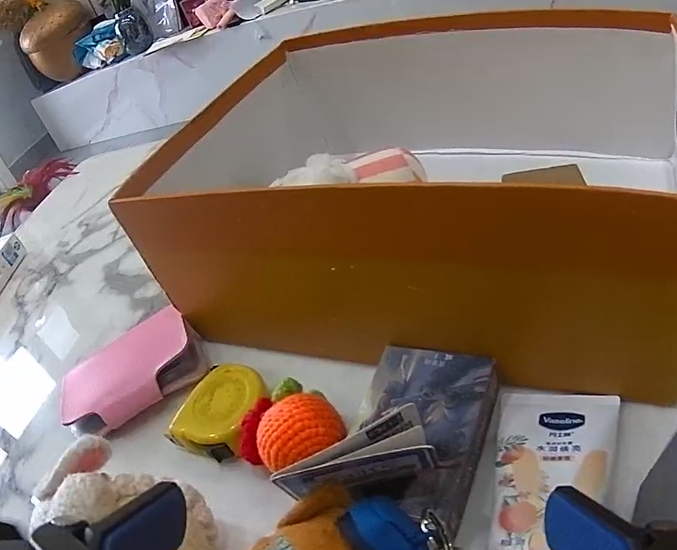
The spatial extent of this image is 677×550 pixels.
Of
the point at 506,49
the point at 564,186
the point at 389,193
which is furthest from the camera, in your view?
the point at 506,49

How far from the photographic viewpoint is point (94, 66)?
2.009 m

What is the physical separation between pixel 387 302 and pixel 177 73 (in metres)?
1.836

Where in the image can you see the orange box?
(423, 278)

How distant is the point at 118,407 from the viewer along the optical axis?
1.052 feet

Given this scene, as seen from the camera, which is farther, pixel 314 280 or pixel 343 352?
pixel 343 352

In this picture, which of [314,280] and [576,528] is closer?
[576,528]

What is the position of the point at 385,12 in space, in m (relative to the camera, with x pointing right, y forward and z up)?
(0.118, 1.414, 0.722)

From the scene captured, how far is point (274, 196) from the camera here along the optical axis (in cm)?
24.2

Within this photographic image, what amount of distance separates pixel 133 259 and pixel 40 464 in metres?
0.209

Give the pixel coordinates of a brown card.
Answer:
[546,177]

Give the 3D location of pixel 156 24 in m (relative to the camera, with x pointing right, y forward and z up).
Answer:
(-0.696, 1.923, 0.975)

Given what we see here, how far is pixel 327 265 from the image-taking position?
25.9cm

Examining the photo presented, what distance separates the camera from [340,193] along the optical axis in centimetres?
22.5

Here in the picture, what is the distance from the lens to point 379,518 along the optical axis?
0.592 feet

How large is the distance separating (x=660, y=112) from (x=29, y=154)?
8.973 feet

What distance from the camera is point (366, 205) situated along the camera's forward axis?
223 millimetres

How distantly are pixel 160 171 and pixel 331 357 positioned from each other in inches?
6.13

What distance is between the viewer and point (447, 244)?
0.220 m
